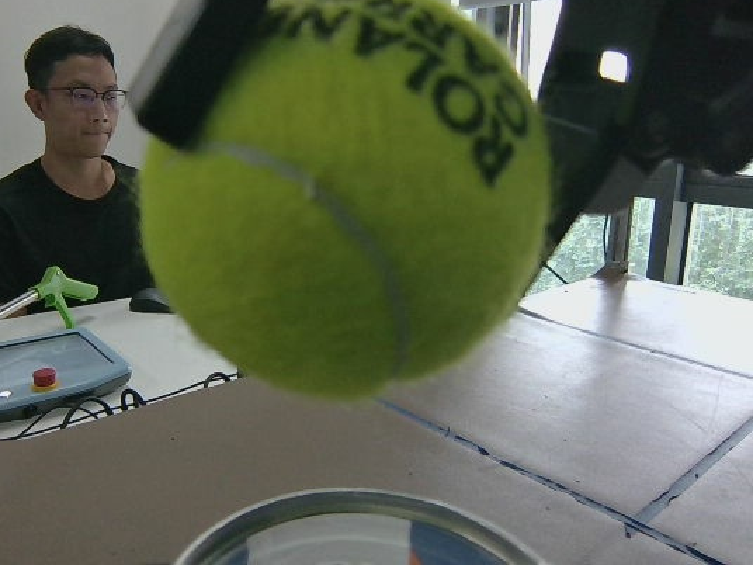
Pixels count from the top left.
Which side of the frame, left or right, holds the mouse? left
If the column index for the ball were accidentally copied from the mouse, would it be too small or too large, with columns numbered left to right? too small
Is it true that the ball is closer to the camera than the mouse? yes
